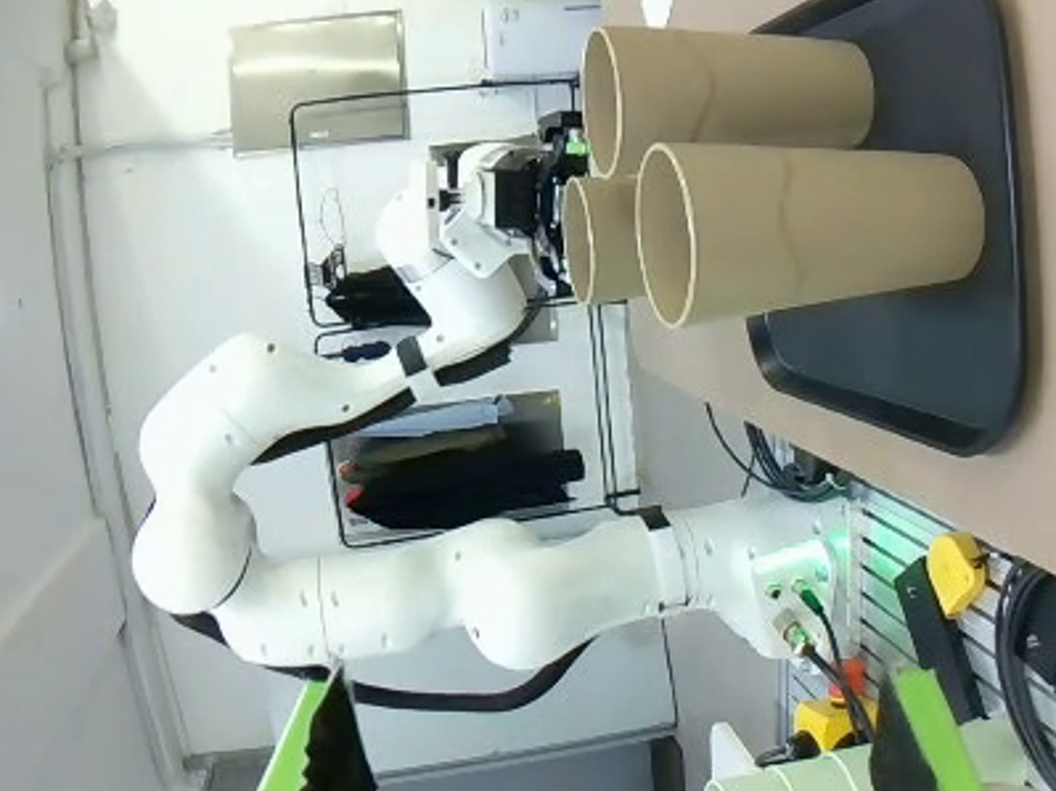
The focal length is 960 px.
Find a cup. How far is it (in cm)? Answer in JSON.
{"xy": [655, 85], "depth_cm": 47.5}
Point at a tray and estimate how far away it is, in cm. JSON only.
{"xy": [924, 366], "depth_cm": 51.8}
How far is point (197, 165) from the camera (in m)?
3.99
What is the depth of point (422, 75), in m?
4.07
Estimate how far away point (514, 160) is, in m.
0.79
